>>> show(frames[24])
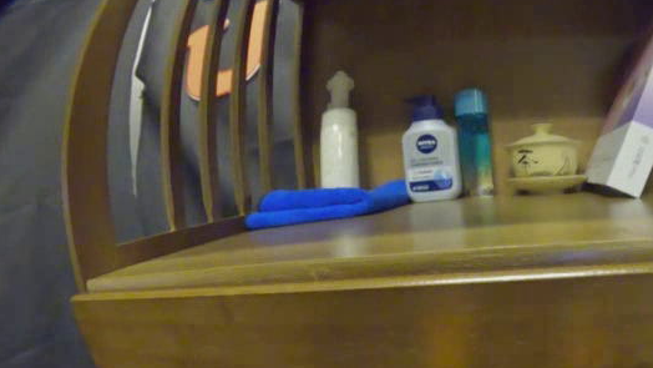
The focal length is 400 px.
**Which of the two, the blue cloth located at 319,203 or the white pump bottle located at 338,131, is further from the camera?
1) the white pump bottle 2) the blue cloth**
1

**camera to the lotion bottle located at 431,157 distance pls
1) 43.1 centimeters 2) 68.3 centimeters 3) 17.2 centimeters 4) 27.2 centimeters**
1

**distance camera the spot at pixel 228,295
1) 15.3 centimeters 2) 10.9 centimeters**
1

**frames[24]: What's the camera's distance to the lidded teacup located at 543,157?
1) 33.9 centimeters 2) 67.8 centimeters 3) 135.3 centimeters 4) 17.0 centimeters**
1

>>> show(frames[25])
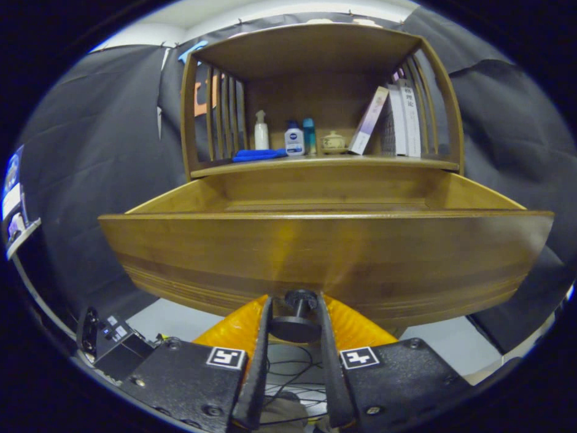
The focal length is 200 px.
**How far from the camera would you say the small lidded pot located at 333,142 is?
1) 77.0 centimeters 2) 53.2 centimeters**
2

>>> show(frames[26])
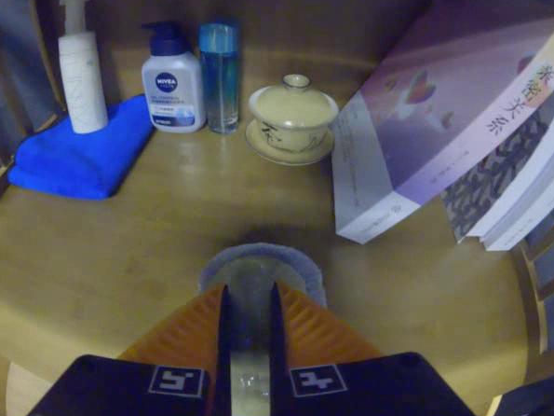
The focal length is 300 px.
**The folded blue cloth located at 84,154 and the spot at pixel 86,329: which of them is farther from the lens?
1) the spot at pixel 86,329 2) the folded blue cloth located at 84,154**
2

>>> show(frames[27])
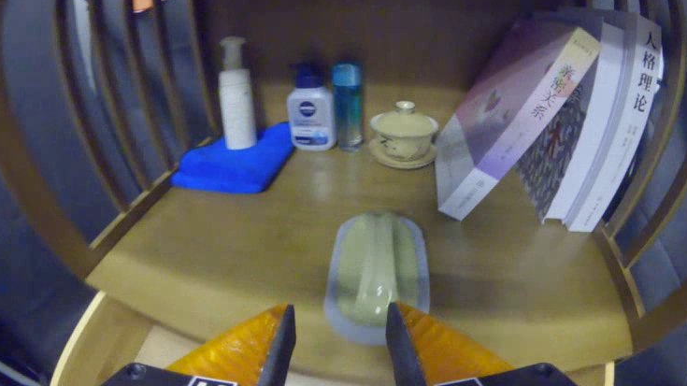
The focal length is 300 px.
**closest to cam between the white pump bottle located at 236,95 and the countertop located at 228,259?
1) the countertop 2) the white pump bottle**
1

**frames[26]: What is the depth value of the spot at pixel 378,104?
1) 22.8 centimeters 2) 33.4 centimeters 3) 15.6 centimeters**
1

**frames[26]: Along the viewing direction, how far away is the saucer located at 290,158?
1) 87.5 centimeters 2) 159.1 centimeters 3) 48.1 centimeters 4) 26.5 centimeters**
4

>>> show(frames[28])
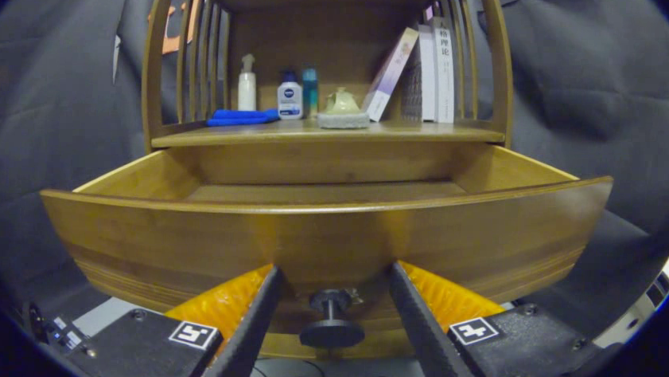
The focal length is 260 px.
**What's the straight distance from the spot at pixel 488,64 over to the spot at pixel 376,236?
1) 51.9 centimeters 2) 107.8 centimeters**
2

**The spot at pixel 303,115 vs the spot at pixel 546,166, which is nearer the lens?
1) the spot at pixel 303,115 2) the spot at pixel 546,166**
2

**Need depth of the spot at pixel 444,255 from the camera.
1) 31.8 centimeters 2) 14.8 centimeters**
2

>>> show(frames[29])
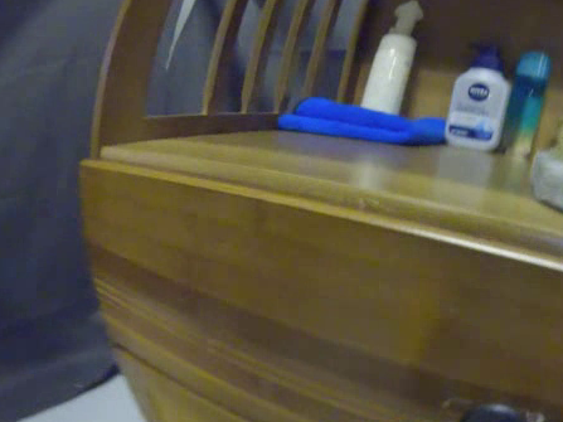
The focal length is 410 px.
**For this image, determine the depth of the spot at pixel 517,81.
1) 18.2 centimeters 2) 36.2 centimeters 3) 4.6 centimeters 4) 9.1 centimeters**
2

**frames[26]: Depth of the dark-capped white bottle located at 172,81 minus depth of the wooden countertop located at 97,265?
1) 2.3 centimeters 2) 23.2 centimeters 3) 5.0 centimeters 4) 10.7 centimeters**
3

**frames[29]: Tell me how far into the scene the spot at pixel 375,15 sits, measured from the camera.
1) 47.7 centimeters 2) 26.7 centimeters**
1

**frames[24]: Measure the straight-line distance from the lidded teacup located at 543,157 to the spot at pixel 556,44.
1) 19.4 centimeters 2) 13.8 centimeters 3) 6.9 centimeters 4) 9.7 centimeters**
1

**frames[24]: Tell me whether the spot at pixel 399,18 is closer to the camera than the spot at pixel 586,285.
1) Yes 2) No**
2

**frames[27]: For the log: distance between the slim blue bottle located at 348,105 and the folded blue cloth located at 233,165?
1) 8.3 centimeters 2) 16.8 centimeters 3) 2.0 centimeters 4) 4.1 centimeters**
2

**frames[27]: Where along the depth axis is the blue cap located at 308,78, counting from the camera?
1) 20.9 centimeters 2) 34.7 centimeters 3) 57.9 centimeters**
2

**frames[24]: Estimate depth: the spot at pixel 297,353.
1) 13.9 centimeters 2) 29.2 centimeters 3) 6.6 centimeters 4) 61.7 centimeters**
1

